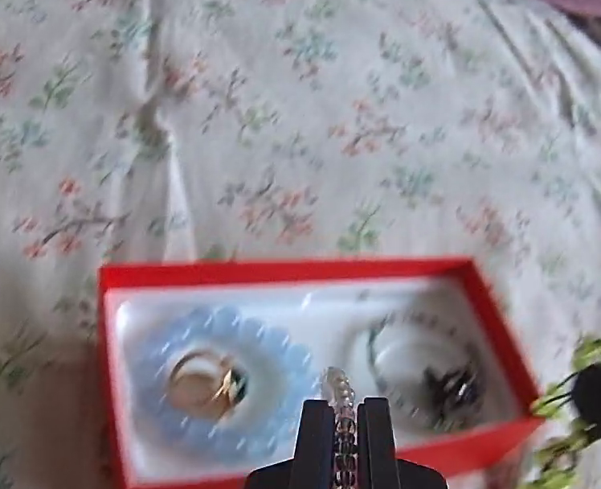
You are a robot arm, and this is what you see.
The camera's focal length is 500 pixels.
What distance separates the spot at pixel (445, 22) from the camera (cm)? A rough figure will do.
49

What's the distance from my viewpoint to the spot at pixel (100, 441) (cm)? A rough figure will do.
23

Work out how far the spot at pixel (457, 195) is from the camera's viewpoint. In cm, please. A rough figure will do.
39

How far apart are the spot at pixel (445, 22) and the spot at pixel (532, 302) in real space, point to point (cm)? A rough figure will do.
28

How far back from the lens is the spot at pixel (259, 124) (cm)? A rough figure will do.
38

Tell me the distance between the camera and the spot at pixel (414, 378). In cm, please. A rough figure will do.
26

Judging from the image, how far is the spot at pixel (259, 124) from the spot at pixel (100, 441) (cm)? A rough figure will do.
23

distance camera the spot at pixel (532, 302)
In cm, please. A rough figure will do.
35

